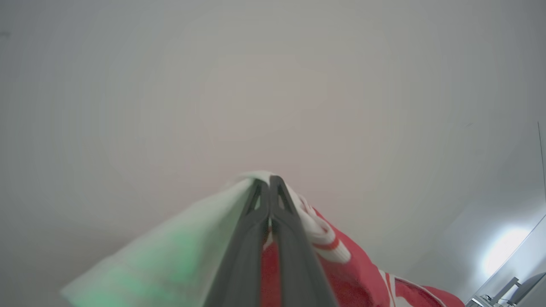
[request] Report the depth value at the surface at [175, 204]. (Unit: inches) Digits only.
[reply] 8.6
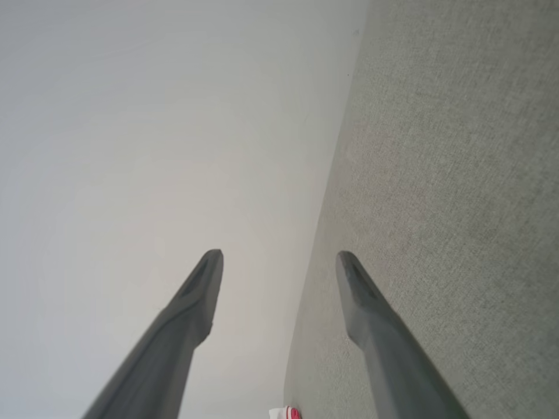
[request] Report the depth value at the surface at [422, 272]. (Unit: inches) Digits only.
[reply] 7.4
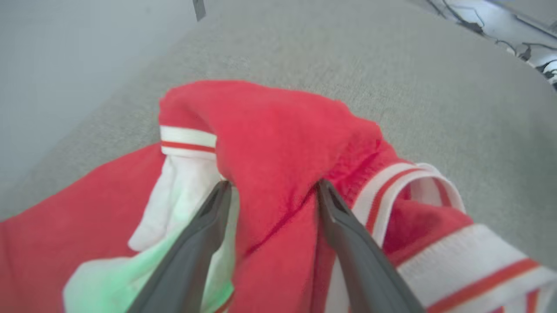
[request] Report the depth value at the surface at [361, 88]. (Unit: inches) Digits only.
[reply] 8.7
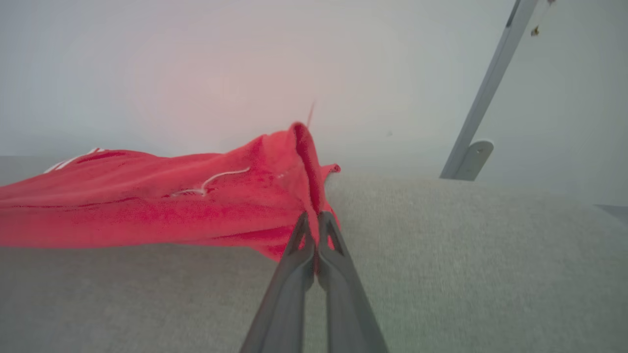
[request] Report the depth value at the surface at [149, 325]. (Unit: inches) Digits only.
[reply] 7.3
